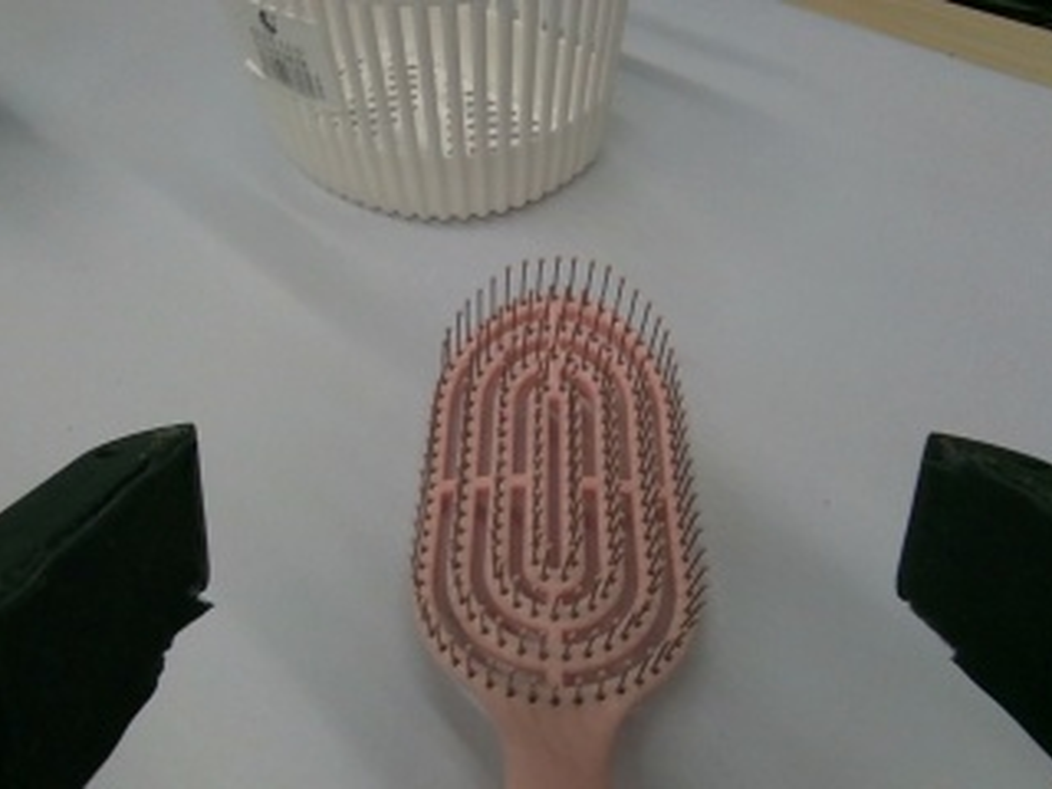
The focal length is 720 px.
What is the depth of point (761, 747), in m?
0.160
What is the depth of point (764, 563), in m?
0.184
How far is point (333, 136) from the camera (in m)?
0.244
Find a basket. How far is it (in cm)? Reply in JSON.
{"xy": [442, 100], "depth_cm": 22.1}
